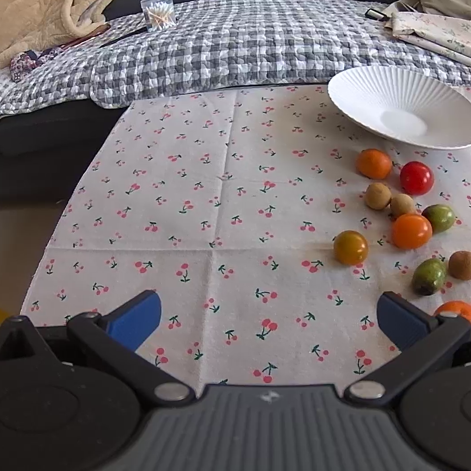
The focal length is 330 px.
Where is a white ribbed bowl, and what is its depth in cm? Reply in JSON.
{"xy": [406, 105], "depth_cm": 43.9}
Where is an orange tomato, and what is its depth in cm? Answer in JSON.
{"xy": [411, 228], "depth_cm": 27.7}
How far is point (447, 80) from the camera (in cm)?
48.0
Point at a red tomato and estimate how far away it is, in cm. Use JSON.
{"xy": [415, 176], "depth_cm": 32.0}
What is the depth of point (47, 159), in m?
0.627
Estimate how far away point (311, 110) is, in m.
0.450
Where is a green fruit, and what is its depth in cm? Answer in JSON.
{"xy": [428, 278], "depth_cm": 24.4}
